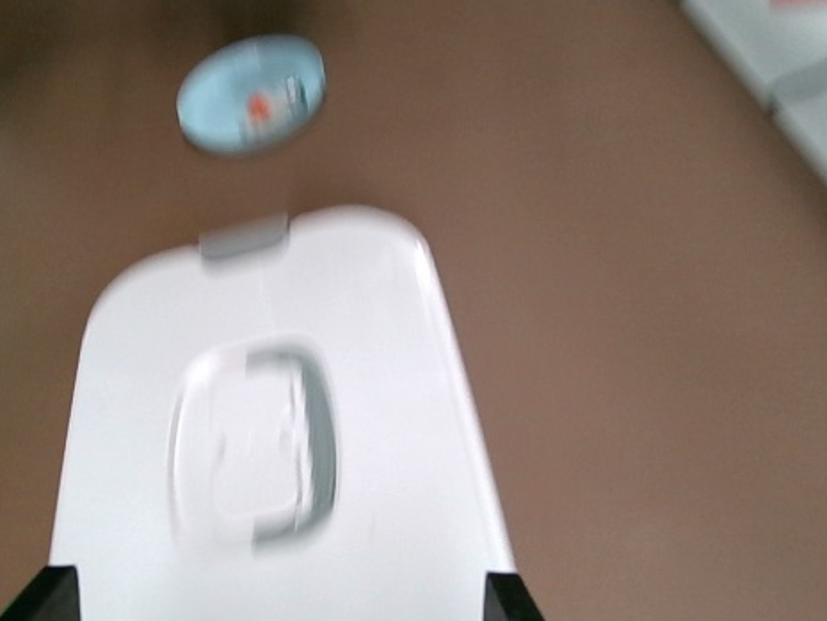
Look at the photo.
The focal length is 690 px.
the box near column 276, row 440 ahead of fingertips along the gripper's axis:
21 centimetres
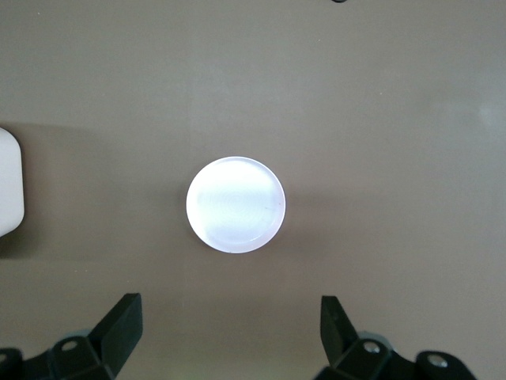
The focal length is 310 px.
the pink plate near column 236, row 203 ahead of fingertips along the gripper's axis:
43 centimetres
